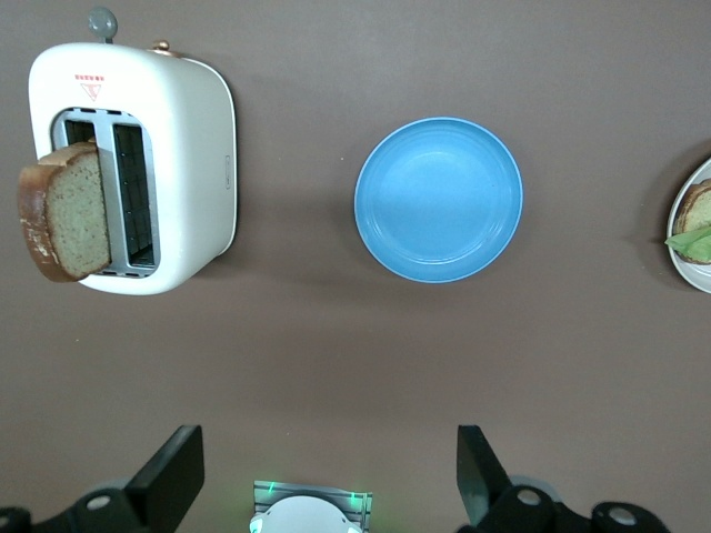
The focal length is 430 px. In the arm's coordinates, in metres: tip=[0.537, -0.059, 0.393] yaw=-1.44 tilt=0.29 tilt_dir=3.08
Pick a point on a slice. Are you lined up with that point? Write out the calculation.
Slice: pixel (60, 194)
Going straight down, the gripper lands at: (367, 205)
Error right in the picture ≈ -0.232 m
Error up in the picture ≈ 0.057 m
Picture right, in the arm's axes = (cos(yaw), sin(yaw)) = (cos(-1.44), sin(-1.44)) = (0.130, -0.991)
Picture up, in the arm's axes = (-sin(yaw), cos(yaw)) = (0.991, 0.130)
Move = error right * picture right + error up * picture up = -0.232 * (0.130, -0.991) + 0.057 * (0.991, 0.130) = (0.026, 0.237) m
Target = tip + move = (0.537, -0.059) + (0.026, 0.237) = (0.563, 0.178) m
Distance to move = sqrt(0.026^2 + 0.237^2) = 0.238 m
Lined up (within 0.02 m)? 0.238 >= 0.02, so no
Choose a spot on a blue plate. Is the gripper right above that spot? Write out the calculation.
Blue plate: pixel (438, 189)
Going straight down, the gripper lands at: (367, 205)
Error right in the picture ≈ 0.086 m
Error up in the picture ≈ 0.016 m
Picture right, in the arm's axes = (cos(yaw), sin(yaw)) = (cos(-1.44), sin(-1.44)) = (0.130, -0.991)
Picture up, in the arm's axes = (-sin(yaw), cos(yaw)) = (0.991, 0.130)
Move = error right * picture right + error up * picture up = 0.086 * (0.130, -0.991) + 0.016 * (0.991, 0.130) = (0.027, -0.083) m
Target = tip + move = (0.537, -0.059) + (0.027, -0.083) = (0.564, -0.142) m
Distance to move = sqrt(0.027^2 + (-0.083)^2) = 0.087 m
Lined up (within 0.02 m)? 0.087 >= 0.02, so no
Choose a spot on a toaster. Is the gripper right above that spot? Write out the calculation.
Toaster: pixel (157, 108)
Going straight down, the gripper lands at: (367, 205)
Error right in the picture ≈ -0.169 m
Error up in the picture ≈ 0.118 m
Picture right, in the arm's axes = (cos(yaw), sin(yaw)) = (cos(-1.44), sin(-1.44)) = (0.130, -0.991)
Picture up, in the arm's axes = (-sin(yaw), cos(yaw)) = (0.991, 0.130)
Move = error right * picture right + error up * picture up = -0.169 * (0.130, -0.991) + 0.118 * (0.991, 0.130) = (0.095, 0.183) m
Target = tip + move = (0.537, -0.059) + (0.095, 0.183) = (0.632, 0.124) m
Distance to move = sqrt(0.095^2 + 0.183^2) = 0.206 m
Lined up (within 0.02 m)? 0.206 >= 0.02, so no
